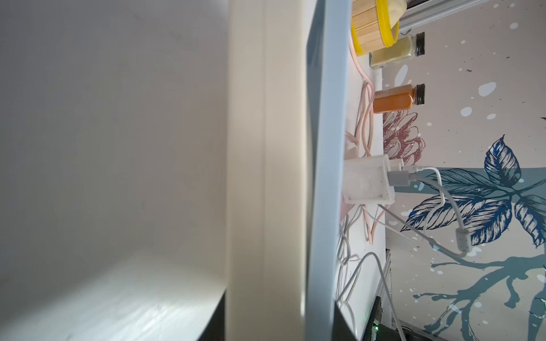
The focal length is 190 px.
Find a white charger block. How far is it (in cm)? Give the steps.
Position in the image: (366, 188)
Endpoints: (363, 157), (369, 203)
Size in the image = sqrt((369 - 363)^2 + (203 - 157)^2) = 46 px
Actual size: about 5.7 cm
Distance = focal length * actual size / size in the image = 190 * 5.7 / 46 = 23.5 cm
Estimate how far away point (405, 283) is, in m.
0.722
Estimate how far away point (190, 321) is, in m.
0.126
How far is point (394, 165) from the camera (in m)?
0.240
